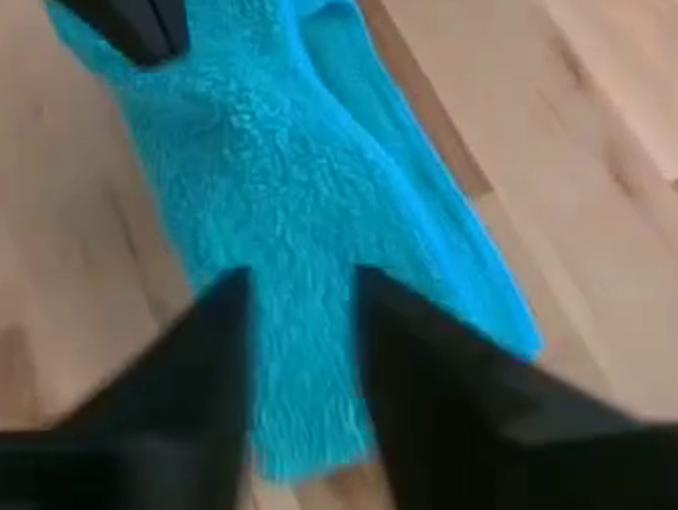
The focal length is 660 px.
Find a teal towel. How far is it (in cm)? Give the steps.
Location: (305, 189)
Edges: (173, 240), (409, 108)
Size in pixels = sqrt((409 - 173)**2 + (240 - 108)**2) = 270 px
Actual size ~ 7.9 cm
Depth = focal length * actual size / size in pixels = 660 * 7.9 / 270 = 19.3 cm
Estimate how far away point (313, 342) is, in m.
0.182
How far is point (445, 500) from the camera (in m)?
0.070
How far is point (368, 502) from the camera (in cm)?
17.1
